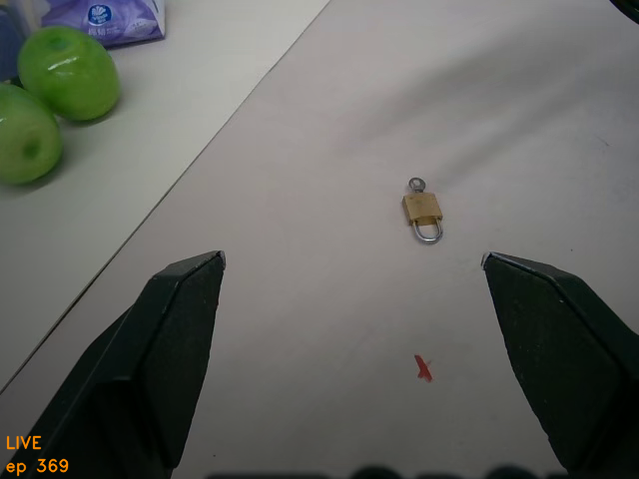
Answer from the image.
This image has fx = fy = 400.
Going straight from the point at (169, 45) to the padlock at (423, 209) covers 35 centimeters.
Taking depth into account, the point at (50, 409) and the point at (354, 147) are 28 centimeters apart.
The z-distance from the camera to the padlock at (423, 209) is 26 centimeters.
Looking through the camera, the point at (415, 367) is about 21 centimeters away.
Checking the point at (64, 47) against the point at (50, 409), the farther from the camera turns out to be the point at (64, 47).
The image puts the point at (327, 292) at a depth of 24 centimeters.
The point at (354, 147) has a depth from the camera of 31 centimeters.
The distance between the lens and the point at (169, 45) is 43 centimeters.
